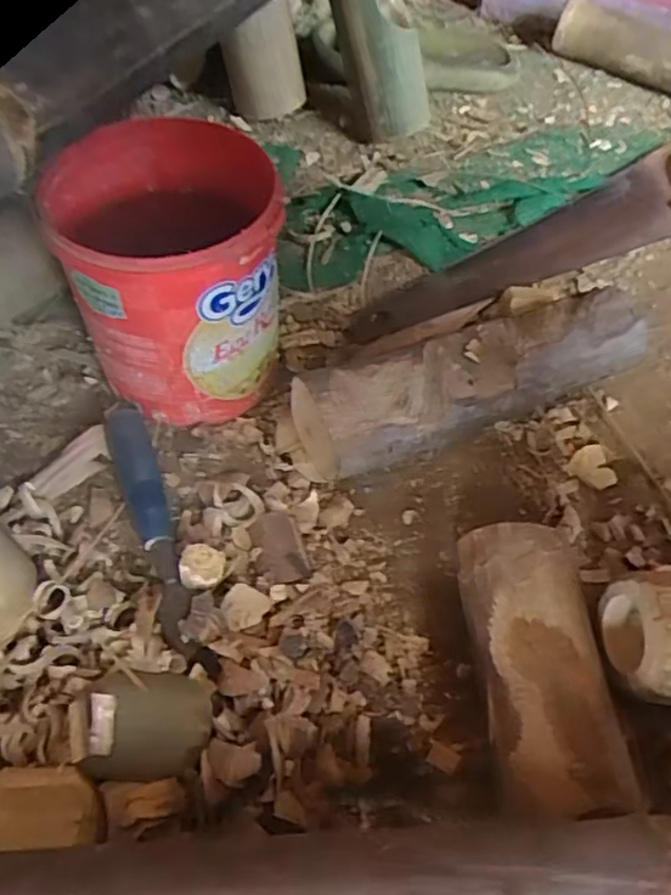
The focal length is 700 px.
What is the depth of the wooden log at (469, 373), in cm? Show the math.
Edges: (295, 432), (647, 329)
Real size ≈ 26.6 cm
Size in pixels = sqrt((647 - 295)^2 + (432 - 329)^2) = 367 px
Depth = focal length * real size / size in pixels = 700 * 26.6 / 367 = 50.7 cm
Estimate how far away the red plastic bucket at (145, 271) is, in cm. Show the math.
Edges: (161, 117), (161, 422)
Real size ≈ 20.8 cm
Size in pixels = 422 - 117 = 305 px
Depth = focal length * real size / size in pixels = 700 * 20.8 / 305 = 47.7 cm
